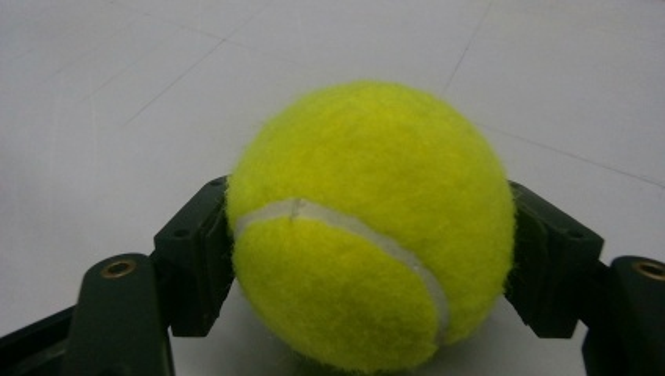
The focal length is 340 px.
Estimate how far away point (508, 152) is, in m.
0.140
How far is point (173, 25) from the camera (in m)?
0.195
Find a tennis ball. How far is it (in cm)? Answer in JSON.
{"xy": [370, 209], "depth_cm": 5.0}
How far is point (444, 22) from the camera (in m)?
0.192
